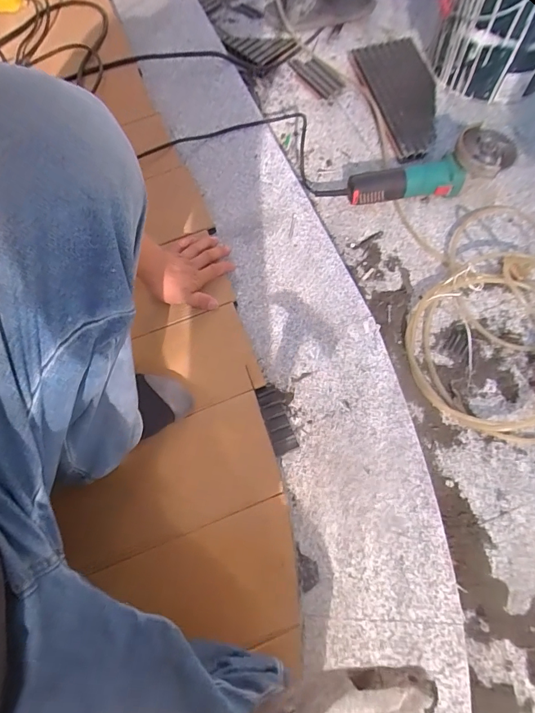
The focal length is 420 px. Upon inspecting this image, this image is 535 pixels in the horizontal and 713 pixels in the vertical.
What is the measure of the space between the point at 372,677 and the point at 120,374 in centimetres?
35.4

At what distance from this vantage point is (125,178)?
25.7 cm

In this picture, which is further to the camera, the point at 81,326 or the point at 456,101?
the point at 456,101

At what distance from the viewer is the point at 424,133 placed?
2.971 ft

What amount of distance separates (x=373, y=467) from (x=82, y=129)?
52.7 centimetres

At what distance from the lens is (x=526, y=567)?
600 millimetres

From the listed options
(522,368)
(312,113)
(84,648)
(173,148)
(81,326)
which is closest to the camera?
(81,326)

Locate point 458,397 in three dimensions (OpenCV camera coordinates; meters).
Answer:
(0.319, 0.069, 0.692)

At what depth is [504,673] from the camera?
0.553m

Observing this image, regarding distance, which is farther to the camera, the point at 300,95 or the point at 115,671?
the point at 300,95

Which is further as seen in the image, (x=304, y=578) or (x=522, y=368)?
(x=522, y=368)

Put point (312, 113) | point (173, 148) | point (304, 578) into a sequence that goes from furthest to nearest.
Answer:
point (312, 113), point (173, 148), point (304, 578)

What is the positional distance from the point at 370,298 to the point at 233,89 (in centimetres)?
55.0

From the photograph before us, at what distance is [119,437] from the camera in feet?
1.638

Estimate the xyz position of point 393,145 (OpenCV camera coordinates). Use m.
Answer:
(0.282, -0.474, 0.931)

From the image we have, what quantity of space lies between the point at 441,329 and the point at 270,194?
0.406m

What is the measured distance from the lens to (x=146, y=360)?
66.2 centimetres

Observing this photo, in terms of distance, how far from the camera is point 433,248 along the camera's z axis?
0.818 m

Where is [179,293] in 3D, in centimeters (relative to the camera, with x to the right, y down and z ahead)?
(-13.2, -9.5, 62.8)

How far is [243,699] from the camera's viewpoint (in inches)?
15.02

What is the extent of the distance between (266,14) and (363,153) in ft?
1.852

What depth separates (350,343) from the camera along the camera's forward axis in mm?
665

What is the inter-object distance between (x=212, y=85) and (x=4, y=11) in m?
0.573
